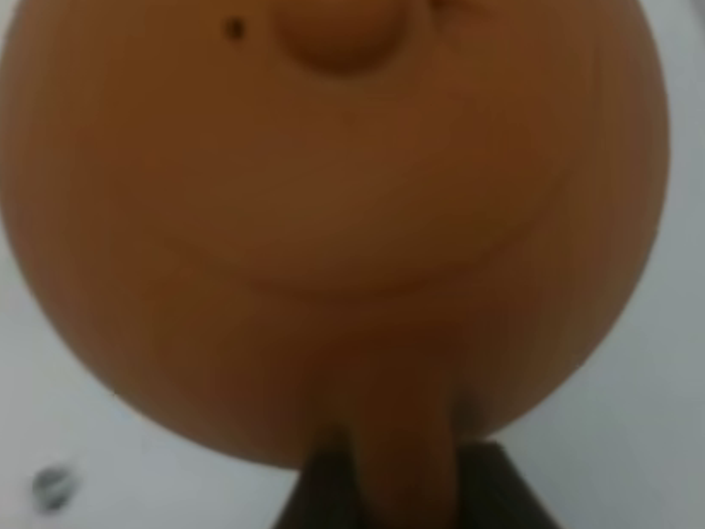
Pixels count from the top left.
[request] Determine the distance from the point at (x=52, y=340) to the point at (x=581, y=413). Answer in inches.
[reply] Measured point to point, the point at (x=52, y=340) and the point at (x=581, y=413) are 6.4 in apart.
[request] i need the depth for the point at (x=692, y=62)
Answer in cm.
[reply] Seen from the camera, the point at (x=692, y=62) lies at a depth of 37.8 cm.
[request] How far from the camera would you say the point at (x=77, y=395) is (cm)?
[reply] The depth of the point at (x=77, y=395) is 25.2 cm.
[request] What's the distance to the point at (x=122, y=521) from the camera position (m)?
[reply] Measured from the camera, the point at (x=122, y=521) is 0.251 m away.
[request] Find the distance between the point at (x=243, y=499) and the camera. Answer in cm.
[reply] The estimated depth of the point at (x=243, y=499) from the camera is 26.5 cm.
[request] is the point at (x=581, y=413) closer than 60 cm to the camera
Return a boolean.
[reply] true
